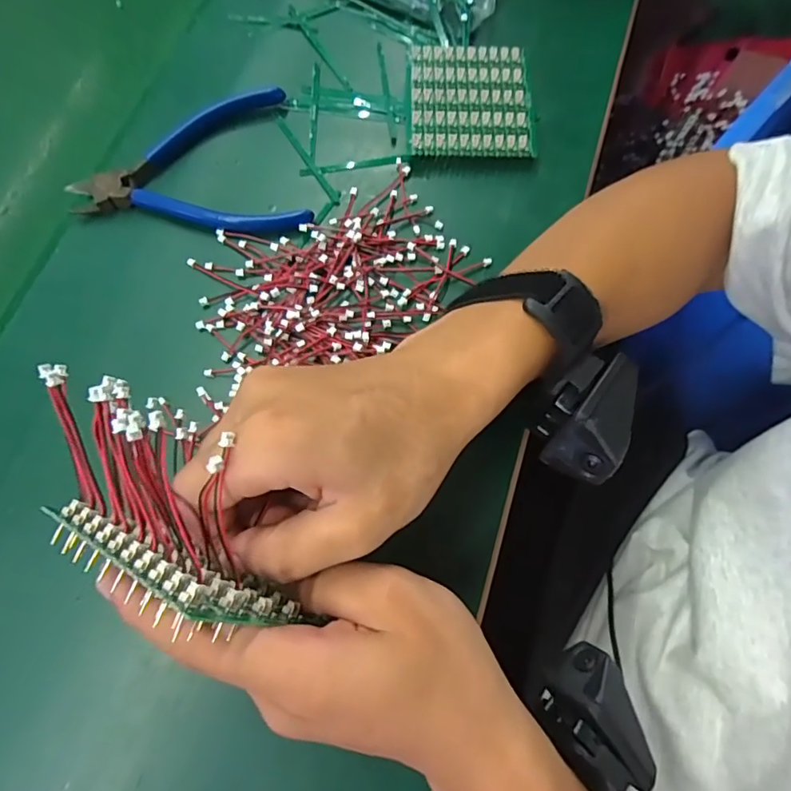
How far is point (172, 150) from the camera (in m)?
0.328
